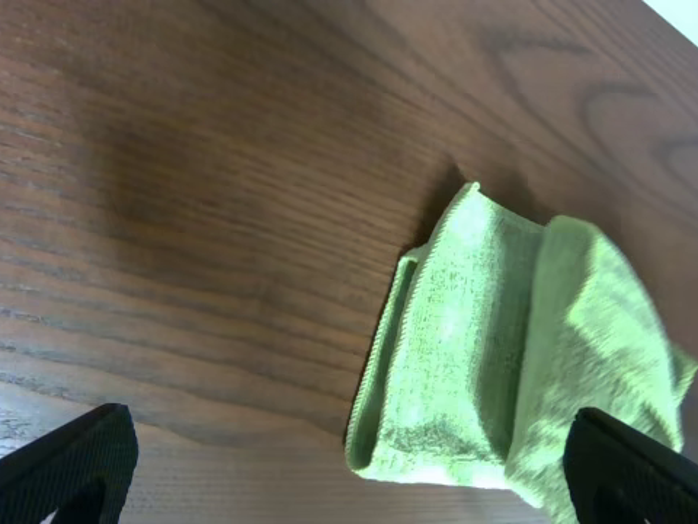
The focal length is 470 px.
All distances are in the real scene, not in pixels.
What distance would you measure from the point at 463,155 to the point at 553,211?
88 millimetres

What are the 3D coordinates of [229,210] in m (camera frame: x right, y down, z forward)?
(-0.055, -0.024, 0.217)

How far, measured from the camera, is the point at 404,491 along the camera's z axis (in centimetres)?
27.1

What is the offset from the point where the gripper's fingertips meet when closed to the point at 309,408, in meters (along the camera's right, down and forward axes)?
(-0.019, 0.040, 0.145)

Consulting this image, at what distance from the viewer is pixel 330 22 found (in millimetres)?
239

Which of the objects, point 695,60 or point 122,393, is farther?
point 695,60

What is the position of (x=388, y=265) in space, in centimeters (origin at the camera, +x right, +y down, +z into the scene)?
(2.2, 0.2, 26.1)

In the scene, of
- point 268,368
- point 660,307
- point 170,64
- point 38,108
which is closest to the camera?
point 38,108

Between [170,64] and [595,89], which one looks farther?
[595,89]

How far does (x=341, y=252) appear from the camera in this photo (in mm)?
246

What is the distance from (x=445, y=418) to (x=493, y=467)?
0.049 metres

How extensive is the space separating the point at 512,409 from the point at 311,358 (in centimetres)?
14.2

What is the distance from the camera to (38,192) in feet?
0.593

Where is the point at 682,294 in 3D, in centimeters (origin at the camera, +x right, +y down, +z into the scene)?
(29.1, 2.9, 41.0)

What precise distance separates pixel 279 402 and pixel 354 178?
0.120 m

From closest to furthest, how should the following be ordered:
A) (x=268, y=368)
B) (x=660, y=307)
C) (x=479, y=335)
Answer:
(x=268, y=368)
(x=479, y=335)
(x=660, y=307)

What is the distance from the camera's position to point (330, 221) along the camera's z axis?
0.795 feet

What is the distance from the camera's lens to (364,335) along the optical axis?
25.4 centimetres

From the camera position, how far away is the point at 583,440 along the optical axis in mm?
87

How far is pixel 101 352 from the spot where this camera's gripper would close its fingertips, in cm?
14.0

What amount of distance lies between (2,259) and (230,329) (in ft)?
0.306

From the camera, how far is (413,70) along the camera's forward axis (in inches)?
10.43

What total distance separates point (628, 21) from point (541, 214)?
0.591 feet

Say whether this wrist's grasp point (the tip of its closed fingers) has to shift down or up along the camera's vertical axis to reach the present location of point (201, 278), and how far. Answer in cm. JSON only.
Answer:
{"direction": "up", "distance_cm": 2.6}

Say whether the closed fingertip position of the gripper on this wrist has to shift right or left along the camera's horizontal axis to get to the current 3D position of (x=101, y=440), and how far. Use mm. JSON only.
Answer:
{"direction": "left", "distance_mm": 43}

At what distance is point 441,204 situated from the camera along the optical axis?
27.7 centimetres

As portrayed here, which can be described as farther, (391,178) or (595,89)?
(595,89)
